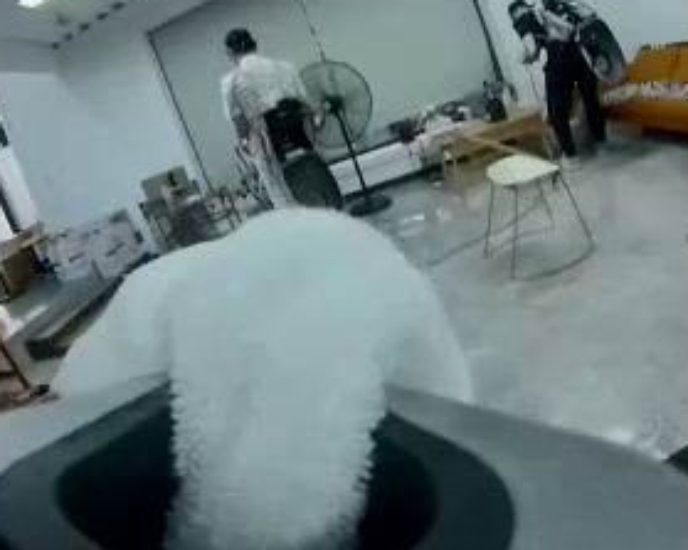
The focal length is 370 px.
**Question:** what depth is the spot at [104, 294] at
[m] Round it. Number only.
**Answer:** 3.04

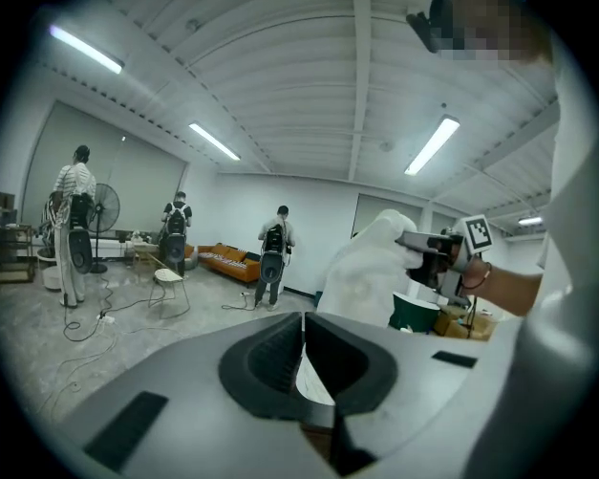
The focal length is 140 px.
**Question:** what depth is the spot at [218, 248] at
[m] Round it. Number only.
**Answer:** 3.58

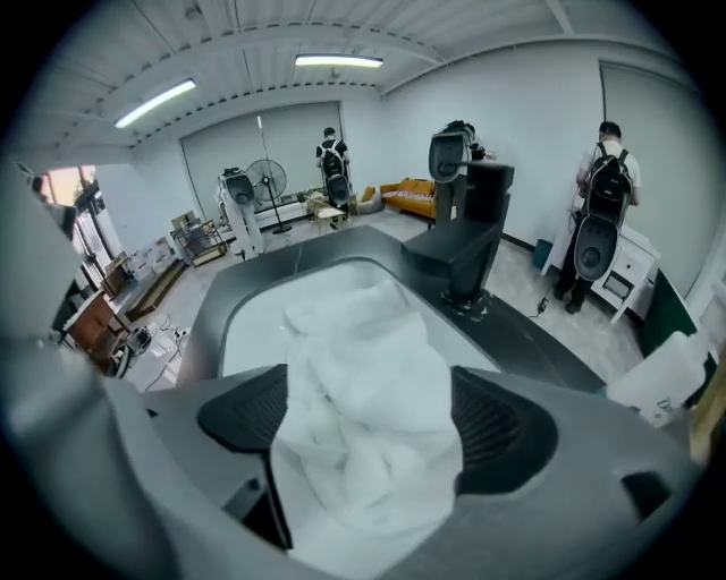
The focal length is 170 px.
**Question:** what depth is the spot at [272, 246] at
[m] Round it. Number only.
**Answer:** 2.61

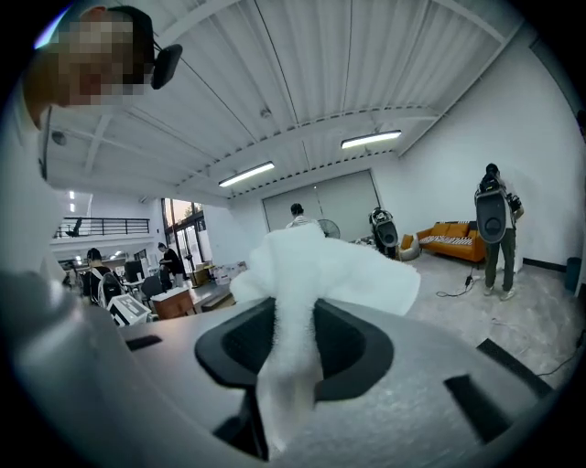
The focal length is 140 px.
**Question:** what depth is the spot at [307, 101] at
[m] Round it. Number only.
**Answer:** 1.43

